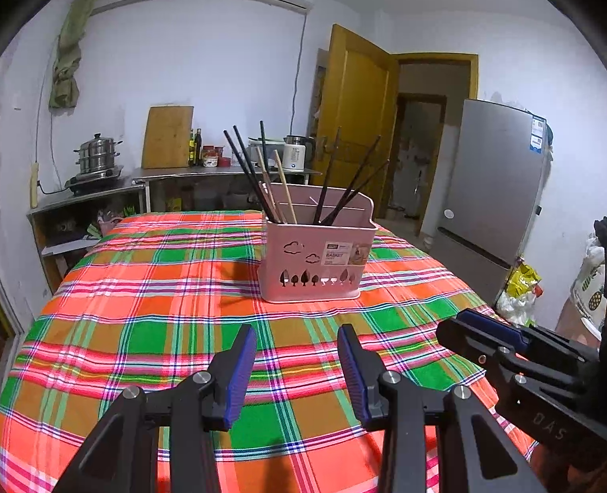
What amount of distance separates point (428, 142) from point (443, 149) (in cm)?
72.4

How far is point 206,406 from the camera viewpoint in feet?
0.202

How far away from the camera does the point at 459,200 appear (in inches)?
43.28

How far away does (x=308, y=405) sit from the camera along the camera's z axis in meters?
0.185

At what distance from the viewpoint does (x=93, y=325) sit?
0.204 meters

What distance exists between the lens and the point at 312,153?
5.102ft

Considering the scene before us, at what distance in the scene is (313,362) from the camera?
0.233 metres

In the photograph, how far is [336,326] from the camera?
0.289 metres

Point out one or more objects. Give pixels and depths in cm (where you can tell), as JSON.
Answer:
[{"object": "pink basket", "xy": [318, 259], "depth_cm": 31.3}, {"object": "dark chopsticks", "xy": [349, 184]}, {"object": "checked tablecloth", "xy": [162, 307], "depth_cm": 26.3}]

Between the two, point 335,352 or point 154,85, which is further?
point 154,85

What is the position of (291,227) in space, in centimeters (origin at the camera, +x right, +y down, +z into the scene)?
(-1.4, -2.2, 28.3)

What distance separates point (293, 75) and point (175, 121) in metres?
1.005

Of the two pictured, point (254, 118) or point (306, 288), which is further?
point (254, 118)

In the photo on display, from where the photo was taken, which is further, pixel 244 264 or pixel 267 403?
pixel 244 264

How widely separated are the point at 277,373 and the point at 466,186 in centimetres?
128.7

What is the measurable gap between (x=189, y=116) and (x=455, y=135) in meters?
2.882

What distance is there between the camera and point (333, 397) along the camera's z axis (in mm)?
195

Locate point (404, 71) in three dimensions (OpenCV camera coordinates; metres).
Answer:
(1.492, -2.637, 2.721)
